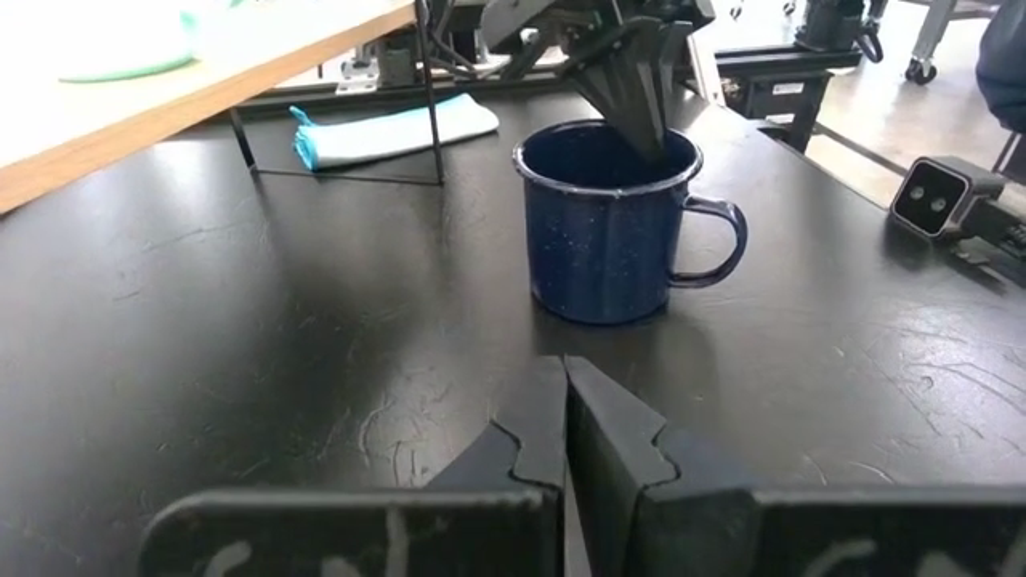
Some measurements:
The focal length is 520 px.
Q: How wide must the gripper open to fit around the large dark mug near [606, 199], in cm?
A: Around 10.9 cm
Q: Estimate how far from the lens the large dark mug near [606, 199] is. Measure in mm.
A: Around 241 mm
